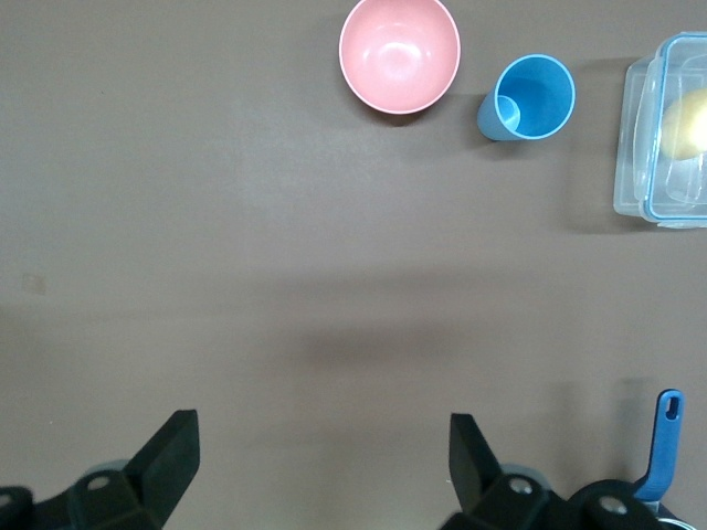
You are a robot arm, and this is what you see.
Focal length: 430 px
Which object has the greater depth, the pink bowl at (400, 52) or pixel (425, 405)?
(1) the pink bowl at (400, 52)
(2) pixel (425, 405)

2

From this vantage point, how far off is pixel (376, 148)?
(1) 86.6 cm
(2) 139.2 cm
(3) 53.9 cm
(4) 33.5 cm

3

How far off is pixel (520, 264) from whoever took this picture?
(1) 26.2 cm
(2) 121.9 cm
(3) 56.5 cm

3

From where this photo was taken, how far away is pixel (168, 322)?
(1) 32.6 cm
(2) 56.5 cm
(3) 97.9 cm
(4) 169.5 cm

2

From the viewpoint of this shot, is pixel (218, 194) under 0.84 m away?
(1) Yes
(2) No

1

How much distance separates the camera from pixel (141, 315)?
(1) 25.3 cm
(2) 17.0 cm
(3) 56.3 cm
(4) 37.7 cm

3

